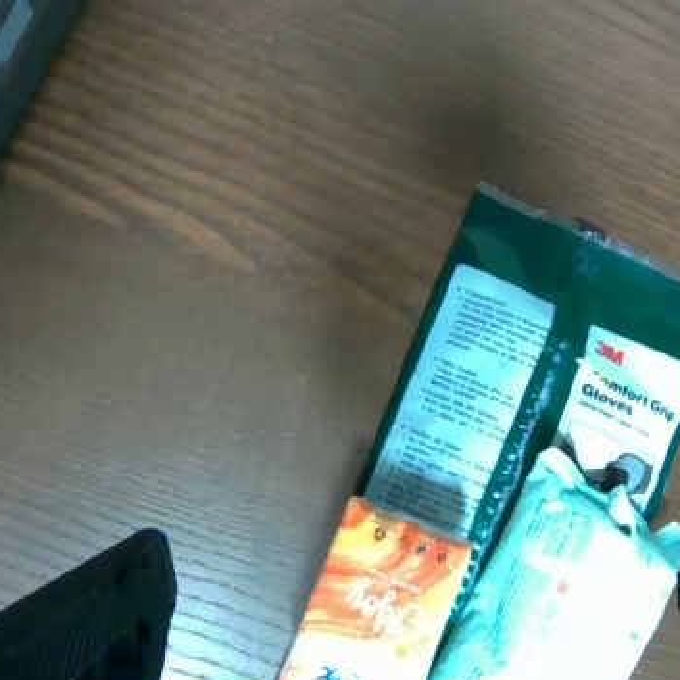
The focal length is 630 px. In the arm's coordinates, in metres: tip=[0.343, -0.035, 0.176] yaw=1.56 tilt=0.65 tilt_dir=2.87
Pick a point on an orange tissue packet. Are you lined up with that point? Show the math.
Orange tissue packet: pixel (377, 611)
Where the gripper would land if it went straight down: (338, 491)
Gap right in the picture ≈ 0.013 m
Gap up in the picture ≈ -0.041 m
Picture right, in the arm's axes = (cos(yaw), sin(yaw)) = (cos(1.56), sin(1.56)) = (0.011, 1.000)
Picture up, in the arm's axes = (-sin(yaw), cos(yaw)) = (-1.000, 0.011)
Move = gap right × picture right + gap up × picture up = 0.013 × (0.011, 1.000) + (-0.041) × (-1.000, 0.011) = (0.041, 0.013) m
Goal = tip + move = (0.343, -0.035) + (0.041, 0.013) = (0.384, -0.022) m
Length of the move = √(0.041² + 0.013²) = 0.043 m
Lined up (within 0.02 m)? 0.043 ≥ 0.02, so no
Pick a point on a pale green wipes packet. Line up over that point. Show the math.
Pale green wipes packet: pixel (575, 588)
Where the gripper would land if it went straight down: (338, 491)
Gap right in the picture ≈ 0.092 m
Gap up in the picture ≈ -0.035 m
Picture right, in the arm's axes = (cos(yaw), sin(yaw)) = (cos(1.56), sin(1.56)) = (0.011, 1.000)
Picture up, in the arm's axes = (-sin(yaw), cos(yaw)) = (-1.000, 0.011)
Move = gap right × picture right + gap up × picture up = 0.092 × (0.011, 1.000) + (-0.035) × (-1.000, 0.011) = (0.036, 0.092) m
Goal = tip + move = (0.343, -0.035) + (0.036, 0.092) = (0.379, 0.057) m
Length of the move = √(0.036² + 0.092²) = 0.099 m
Lined up already (within 0.02 m)? 0.099 ≥ 0.02, so no
